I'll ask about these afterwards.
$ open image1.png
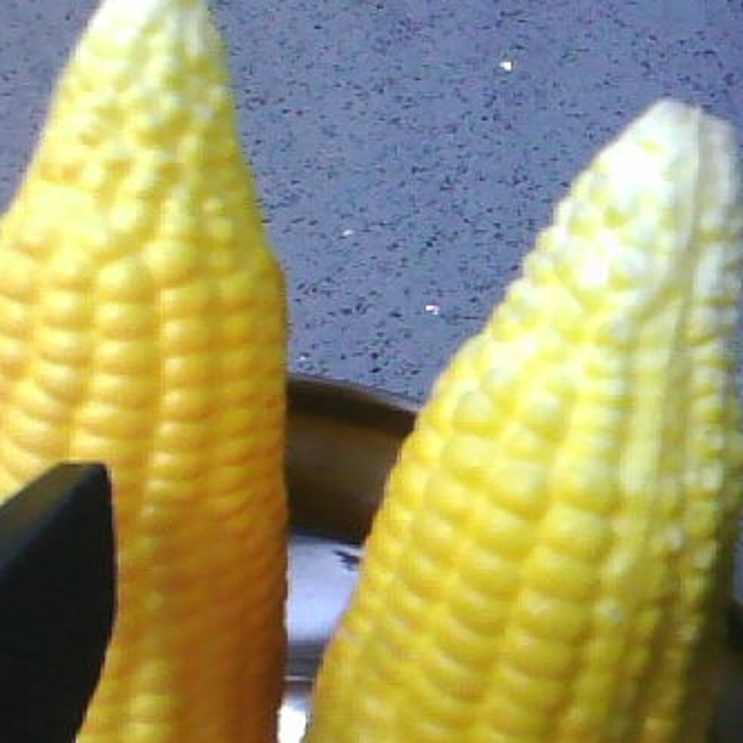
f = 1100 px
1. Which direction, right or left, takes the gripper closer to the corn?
left
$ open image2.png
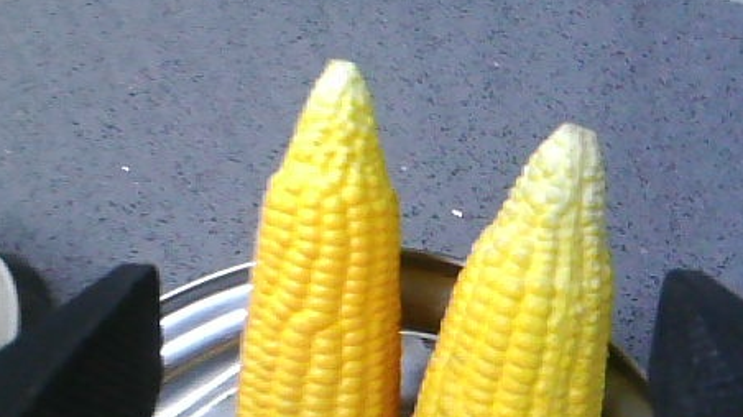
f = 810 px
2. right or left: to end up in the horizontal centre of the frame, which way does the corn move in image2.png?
left
